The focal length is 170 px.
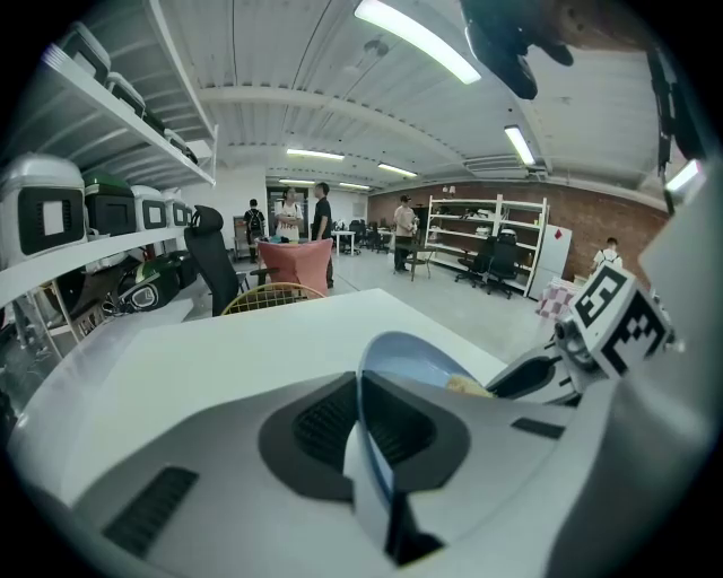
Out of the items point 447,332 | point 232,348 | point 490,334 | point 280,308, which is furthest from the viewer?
point 490,334

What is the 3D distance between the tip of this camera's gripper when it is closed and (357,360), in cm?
21.6

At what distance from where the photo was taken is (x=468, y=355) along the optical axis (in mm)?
320

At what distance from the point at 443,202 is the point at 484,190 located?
1.168 meters

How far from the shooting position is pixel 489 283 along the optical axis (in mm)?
3332

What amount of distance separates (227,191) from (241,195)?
1.308ft

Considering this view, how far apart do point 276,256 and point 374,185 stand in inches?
216.31

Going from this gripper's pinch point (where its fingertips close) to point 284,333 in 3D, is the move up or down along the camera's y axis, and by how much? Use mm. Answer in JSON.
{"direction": "down", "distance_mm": 49}

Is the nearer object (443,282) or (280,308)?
(280,308)

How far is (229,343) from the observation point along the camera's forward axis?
1.017 ft

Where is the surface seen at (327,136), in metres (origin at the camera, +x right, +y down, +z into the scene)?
(-0.683, -3.180, 2.789)

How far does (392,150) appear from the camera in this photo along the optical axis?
11.115ft

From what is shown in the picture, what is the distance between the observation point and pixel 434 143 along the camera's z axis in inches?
105.42

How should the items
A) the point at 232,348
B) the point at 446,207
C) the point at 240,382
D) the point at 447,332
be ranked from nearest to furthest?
the point at 240,382
the point at 232,348
the point at 447,332
the point at 446,207

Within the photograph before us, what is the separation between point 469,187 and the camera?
382.4cm

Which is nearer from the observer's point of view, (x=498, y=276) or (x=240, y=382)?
(x=240, y=382)

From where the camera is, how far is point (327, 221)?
7.553 ft

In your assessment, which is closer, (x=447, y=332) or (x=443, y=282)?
(x=447, y=332)

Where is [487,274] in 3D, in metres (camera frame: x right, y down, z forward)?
(2.792, -0.311, 3.221)

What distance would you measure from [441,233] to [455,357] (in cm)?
524.1

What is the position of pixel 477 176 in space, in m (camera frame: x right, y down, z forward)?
(3.131, -3.013, 3.526)

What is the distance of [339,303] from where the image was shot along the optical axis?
0.517 metres

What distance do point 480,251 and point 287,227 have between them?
3.880 m

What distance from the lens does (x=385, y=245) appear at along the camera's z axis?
5.842m

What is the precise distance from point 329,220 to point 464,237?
3736 millimetres

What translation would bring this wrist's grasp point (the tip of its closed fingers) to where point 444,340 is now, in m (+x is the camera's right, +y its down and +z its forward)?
(0.192, 0.068, 0.260)

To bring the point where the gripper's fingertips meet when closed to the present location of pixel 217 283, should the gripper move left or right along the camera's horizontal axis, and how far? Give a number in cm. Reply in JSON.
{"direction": "left", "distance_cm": 83.0}
